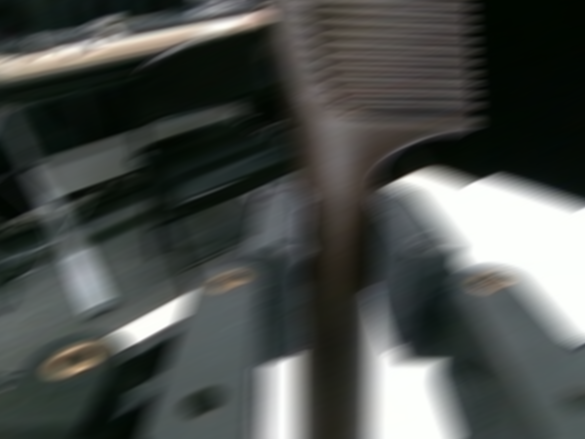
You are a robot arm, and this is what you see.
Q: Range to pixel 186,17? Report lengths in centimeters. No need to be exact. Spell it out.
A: one hundred twenty-three centimetres
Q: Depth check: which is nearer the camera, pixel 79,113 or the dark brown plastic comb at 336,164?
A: the dark brown plastic comb at 336,164
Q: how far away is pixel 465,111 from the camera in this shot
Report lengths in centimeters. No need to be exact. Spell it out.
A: ten centimetres
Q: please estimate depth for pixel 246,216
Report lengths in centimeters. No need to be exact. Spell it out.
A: one hundred seventy-one centimetres
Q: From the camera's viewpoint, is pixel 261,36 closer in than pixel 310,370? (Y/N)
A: N
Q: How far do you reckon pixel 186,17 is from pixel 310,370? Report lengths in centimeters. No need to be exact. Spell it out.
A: one hundred thirty-four centimetres
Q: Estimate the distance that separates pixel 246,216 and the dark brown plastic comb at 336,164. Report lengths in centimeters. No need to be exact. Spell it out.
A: one hundred sixty-three centimetres
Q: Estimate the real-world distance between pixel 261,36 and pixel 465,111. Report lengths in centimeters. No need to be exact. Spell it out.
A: ninety-two centimetres
